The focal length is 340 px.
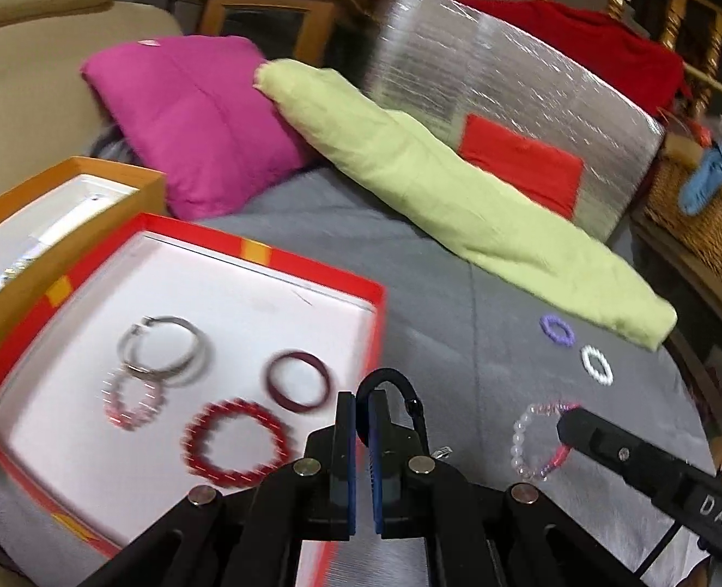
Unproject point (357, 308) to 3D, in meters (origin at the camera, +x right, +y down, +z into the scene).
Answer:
(-0.003, 0.014, 0.308)

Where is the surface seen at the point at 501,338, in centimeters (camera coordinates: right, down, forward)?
(16.2, 5.0, 36.0)

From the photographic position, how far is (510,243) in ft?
1.559

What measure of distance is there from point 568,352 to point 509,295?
0.396 ft

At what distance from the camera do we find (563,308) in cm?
48.8

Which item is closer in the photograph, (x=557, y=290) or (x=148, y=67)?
(x=148, y=67)

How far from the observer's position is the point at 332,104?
1.361ft

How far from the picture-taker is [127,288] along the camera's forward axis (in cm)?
24.5

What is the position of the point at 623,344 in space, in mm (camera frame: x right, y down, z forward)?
(496, 86, 482)

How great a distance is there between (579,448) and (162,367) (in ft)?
0.840

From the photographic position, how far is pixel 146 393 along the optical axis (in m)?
0.181

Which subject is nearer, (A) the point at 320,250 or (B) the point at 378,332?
(B) the point at 378,332

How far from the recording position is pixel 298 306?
28.7 cm

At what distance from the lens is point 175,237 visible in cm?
30.0

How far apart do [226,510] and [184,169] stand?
0.392 meters

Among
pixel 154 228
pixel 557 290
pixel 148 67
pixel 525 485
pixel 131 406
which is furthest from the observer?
pixel 557 290

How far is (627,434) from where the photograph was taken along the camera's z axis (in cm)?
10.1

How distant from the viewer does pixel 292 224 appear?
39.9cm

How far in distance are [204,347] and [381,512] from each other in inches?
7.94

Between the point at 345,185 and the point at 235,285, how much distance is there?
298mm

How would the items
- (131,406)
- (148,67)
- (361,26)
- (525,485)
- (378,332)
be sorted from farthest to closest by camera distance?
(361,26) > (148,67) > (378,332) > (131,406) > (525,485)

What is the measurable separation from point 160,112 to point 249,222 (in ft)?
0.683

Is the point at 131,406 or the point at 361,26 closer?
the point at 131,406
